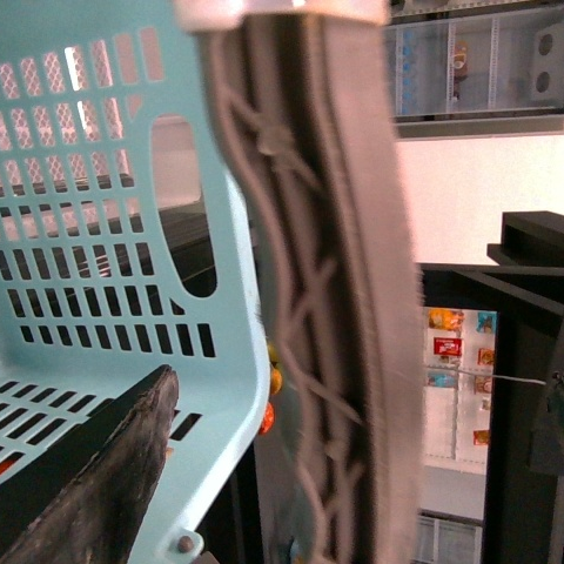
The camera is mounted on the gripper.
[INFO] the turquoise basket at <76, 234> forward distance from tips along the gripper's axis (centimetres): 19.2
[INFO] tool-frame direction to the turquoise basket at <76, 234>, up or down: down
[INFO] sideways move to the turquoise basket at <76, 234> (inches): left: 6.4
